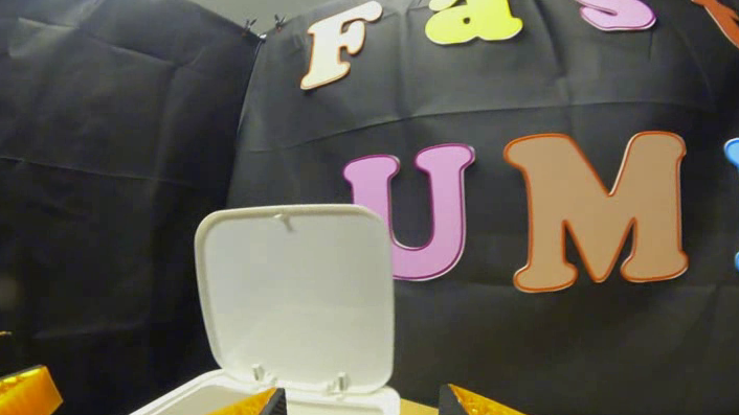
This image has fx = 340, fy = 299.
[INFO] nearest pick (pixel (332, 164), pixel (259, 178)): pixel (332, 164)
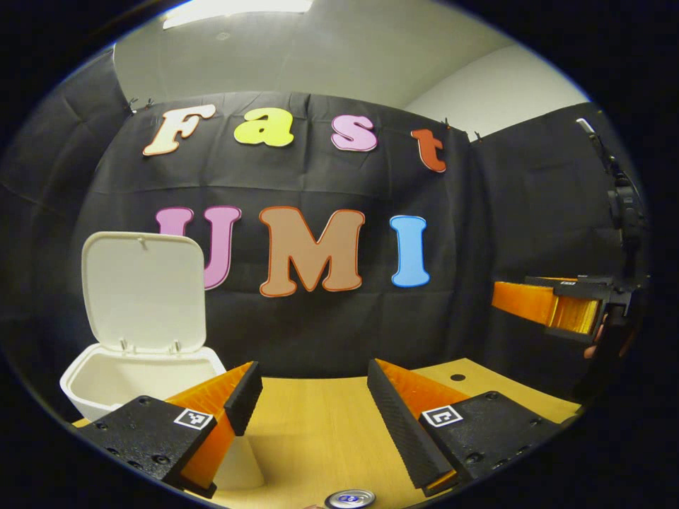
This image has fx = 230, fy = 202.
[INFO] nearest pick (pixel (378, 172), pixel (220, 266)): pixel (220, 266)
